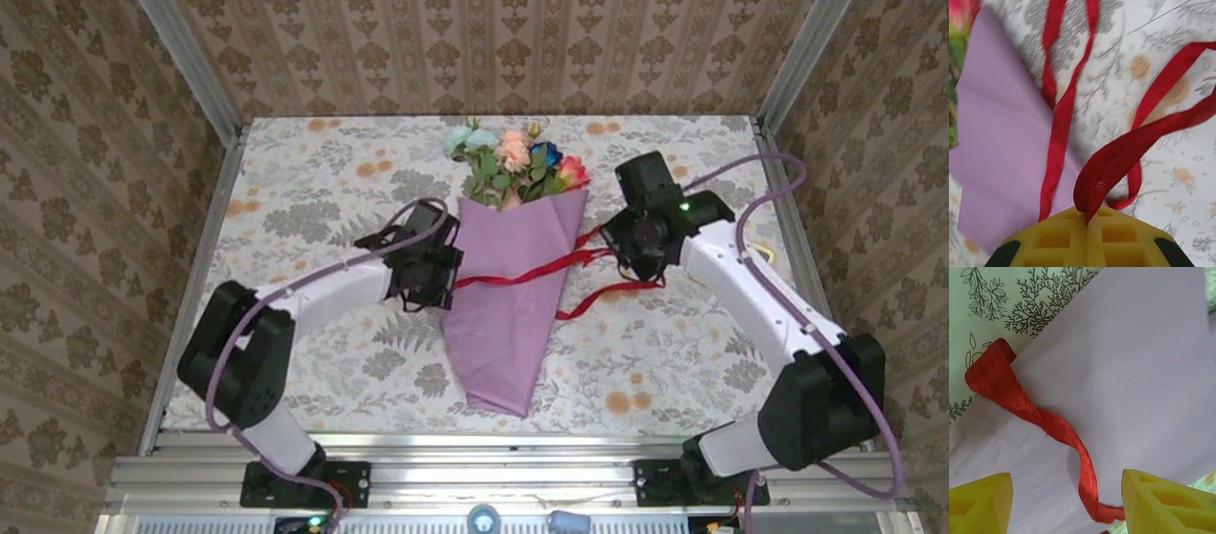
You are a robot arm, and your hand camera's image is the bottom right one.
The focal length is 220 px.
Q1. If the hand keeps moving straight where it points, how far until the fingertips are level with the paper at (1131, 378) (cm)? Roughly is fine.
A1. 7

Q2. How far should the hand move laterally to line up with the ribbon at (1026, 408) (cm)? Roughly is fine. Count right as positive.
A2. -2

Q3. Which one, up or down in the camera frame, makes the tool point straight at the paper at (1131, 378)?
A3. up

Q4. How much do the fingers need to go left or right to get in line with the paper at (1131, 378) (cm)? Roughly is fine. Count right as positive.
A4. 5

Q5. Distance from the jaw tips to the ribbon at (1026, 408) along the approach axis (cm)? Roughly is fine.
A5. 2

